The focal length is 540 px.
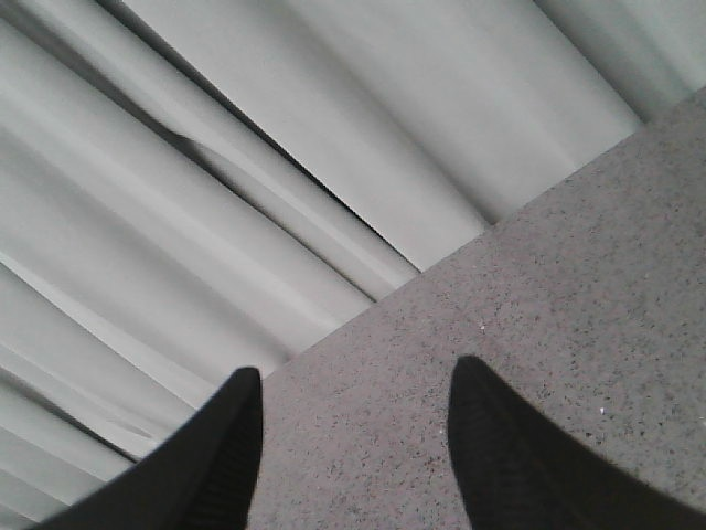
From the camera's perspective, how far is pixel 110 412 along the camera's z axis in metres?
0.89

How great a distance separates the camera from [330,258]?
65.7cm

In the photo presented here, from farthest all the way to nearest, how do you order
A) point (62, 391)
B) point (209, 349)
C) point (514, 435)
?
point (62, 391) → point (209, 349) → point (514, 435)

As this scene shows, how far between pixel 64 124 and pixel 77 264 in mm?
188

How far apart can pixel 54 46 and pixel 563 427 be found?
596mm

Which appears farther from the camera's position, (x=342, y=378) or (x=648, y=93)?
(x=342, y=378)

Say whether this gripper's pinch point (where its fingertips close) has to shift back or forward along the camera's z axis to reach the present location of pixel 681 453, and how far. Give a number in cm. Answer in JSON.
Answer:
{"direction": "forward", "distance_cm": 16.0}

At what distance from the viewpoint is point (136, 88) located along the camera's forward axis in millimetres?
562

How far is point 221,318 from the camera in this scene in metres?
0.74

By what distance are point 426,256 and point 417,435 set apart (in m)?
0.23

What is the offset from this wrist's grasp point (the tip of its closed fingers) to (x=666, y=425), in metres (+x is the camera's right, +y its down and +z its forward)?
(0.166, 0.060, 0.175)

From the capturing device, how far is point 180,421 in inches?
34.30

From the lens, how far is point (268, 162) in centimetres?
57.5

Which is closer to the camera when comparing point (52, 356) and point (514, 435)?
point (514, 435)

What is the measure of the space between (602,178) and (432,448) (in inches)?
11.02

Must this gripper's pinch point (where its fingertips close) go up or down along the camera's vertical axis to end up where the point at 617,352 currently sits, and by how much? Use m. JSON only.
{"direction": "down", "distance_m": 0.032}

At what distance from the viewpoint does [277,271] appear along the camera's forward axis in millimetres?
664

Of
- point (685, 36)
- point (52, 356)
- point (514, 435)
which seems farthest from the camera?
point (52, 356)

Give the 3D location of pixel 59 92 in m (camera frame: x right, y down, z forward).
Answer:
(-0.314, -0.170, 0.574)

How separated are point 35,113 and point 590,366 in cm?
59.5

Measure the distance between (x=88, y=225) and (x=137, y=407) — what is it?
1.093 feet

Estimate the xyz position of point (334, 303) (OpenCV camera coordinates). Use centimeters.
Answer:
(-2.8, 6.2, 68.1)

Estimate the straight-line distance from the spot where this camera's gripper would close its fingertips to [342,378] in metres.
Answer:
0.50

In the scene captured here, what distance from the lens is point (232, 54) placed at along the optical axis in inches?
20.13

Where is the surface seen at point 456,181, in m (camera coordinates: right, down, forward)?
(0.106, -0.077, 0.574)

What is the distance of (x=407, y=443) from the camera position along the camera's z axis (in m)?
0.45
